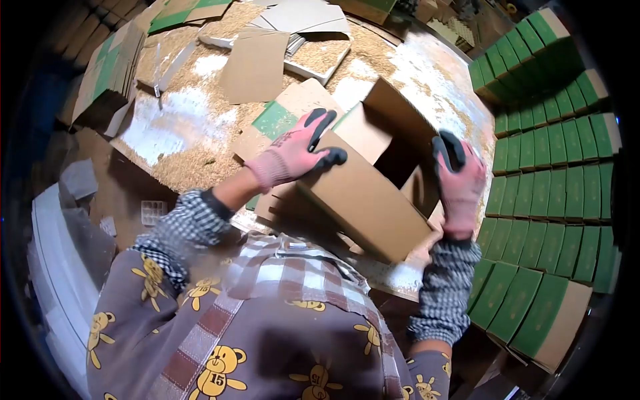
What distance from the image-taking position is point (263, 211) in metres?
0.533

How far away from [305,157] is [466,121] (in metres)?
0.827

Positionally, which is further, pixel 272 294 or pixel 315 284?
pixel 315 284

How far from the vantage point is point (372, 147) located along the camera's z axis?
1.071 feet

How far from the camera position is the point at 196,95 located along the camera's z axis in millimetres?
553

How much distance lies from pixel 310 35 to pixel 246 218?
2.040ft

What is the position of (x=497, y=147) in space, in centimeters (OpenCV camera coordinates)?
(86.9, -24.9, 66.0)

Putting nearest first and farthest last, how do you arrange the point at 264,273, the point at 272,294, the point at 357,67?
the point at 272,294, the point at 264,273, the point at 357,67

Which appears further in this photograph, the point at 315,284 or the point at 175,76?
the point at 175,76

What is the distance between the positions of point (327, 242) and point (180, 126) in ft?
2.005

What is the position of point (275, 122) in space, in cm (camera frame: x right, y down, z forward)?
(-10.9, -21.1, 52.1)

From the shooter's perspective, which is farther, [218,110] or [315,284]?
[218,110]

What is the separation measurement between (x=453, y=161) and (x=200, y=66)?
0.829 meters

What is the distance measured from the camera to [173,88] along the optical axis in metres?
0.534

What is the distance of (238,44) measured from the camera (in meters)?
0.491

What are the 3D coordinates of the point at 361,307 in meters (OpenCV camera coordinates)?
(0.050, 0.118, 0.198)

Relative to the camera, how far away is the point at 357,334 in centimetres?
17.0

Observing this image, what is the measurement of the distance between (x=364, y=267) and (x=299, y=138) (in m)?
0.479

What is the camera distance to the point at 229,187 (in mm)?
264

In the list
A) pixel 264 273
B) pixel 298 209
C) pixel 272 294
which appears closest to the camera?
pixel 272 294

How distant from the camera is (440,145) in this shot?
0.251 metres

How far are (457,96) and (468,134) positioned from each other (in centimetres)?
18.2

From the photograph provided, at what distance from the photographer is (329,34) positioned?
1.691 ft
